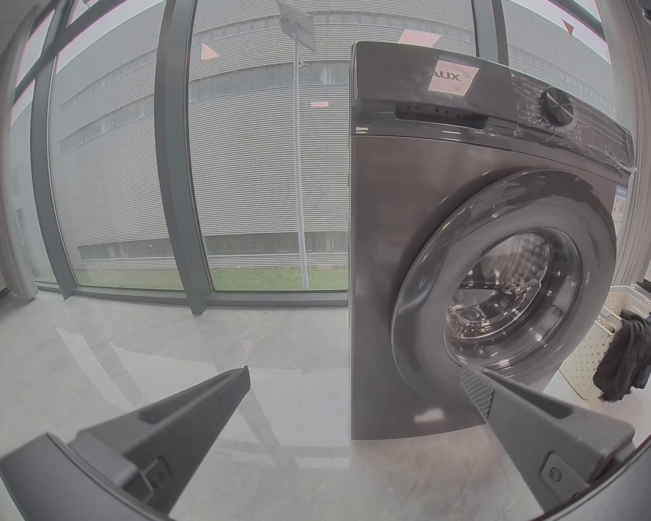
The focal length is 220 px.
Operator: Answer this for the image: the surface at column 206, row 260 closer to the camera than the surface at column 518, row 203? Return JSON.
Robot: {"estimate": false}
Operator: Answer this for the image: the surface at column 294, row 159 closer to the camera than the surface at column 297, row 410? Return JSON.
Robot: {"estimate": false}
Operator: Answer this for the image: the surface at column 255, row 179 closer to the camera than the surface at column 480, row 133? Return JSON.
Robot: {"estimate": false}
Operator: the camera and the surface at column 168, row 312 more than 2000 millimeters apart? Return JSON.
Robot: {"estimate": false}
